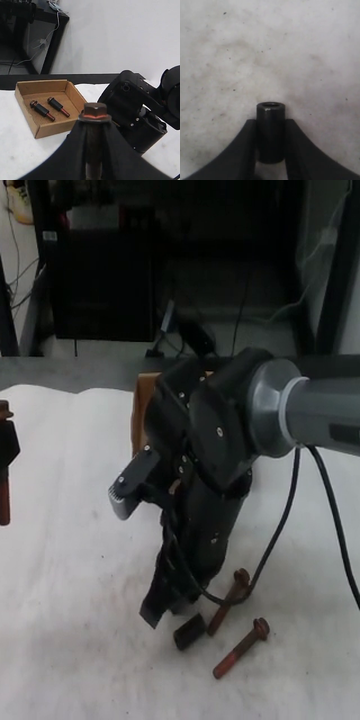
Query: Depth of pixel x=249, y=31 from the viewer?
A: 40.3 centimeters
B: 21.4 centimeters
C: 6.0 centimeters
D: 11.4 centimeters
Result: D
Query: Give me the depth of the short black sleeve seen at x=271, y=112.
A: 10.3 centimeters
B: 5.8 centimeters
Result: A
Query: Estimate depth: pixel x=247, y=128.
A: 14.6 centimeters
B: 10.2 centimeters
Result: B
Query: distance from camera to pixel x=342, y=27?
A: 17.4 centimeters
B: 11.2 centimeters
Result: B
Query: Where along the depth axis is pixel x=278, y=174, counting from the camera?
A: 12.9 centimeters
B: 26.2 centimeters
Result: A
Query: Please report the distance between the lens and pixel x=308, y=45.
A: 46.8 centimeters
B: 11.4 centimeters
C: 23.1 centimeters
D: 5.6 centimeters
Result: B
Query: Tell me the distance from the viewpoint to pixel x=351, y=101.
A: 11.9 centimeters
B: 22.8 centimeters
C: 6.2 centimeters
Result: A
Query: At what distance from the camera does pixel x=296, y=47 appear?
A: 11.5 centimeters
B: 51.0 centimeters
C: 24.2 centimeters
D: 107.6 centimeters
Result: A
